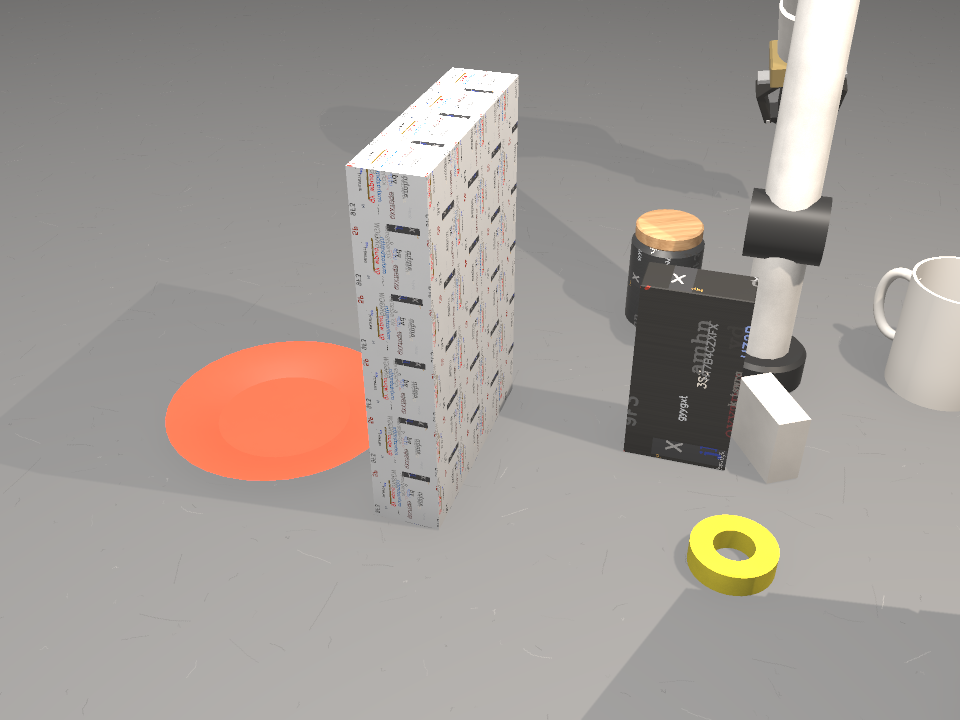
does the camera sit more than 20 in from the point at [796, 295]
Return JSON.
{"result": true}
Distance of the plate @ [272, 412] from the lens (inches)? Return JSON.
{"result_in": 36.0}
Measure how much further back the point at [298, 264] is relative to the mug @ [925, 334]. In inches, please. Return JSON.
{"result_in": 10.1}
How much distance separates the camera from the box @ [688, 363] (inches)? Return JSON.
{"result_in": 31.6}
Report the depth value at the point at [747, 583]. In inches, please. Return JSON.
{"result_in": 28.7}
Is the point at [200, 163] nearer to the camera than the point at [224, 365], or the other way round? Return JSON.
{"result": "point at [224, 365]"}
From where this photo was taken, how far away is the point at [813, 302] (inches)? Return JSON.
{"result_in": 42.5}
